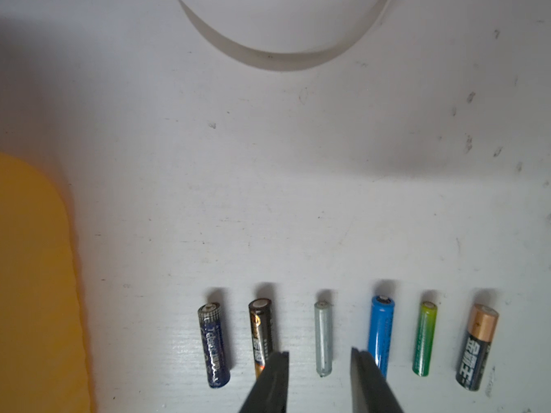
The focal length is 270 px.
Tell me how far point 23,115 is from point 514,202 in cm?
29.6

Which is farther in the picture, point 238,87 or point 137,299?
point 137,299

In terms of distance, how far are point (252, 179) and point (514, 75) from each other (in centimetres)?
16.3

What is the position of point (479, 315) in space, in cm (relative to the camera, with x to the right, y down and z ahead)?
(12.4, 6.2, 14.9)

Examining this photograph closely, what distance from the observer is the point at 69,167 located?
0.18 m

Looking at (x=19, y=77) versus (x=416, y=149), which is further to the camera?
(x=19, y=77)

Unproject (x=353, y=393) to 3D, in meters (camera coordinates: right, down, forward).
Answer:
(0.027, 0.060, 0.090)

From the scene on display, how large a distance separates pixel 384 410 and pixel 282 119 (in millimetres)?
138

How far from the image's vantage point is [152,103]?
6.79 inches

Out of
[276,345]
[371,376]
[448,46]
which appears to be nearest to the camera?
[371,376]

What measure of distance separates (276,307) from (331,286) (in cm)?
3.8

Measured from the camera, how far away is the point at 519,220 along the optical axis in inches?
5.83

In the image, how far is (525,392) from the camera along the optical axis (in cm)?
16.0

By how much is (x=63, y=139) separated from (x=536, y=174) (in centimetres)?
28.4

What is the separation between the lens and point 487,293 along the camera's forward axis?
6.14 inches

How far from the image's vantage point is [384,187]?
0.16 meters

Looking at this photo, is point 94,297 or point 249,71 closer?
point 249,71

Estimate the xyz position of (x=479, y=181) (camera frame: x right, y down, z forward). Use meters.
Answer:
(0.123, -0.014, 0.149)

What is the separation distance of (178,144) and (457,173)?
0.17 meters

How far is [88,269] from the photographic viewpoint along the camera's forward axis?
191mm

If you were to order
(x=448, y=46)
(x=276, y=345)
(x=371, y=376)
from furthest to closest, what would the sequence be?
1. (x=276, y=345)
2. (x=448, y=46)
3. (x=371, y=376)

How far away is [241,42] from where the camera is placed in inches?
5.23

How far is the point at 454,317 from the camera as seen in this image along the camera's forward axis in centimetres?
16.1
